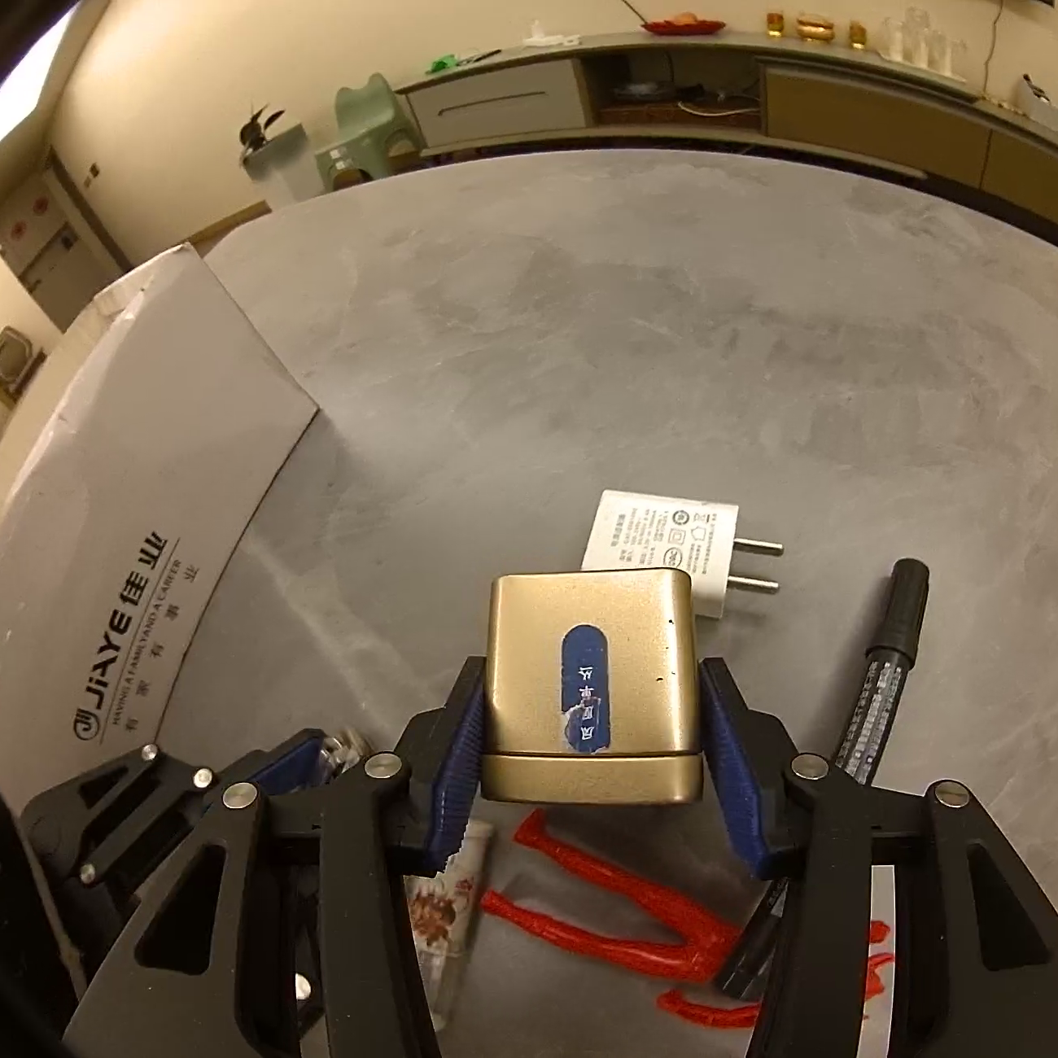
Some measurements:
The distance from the camera to the gold box at (590, 677) is 0.101 meters.
Edge to edge, the gold box at (590, 677) spans 0.045 meters.
In camera coordinates, the white plug has a depth of 0.146 meters.
From the look of it, the white box at (201, 391) is 0.162 meters from the camera.
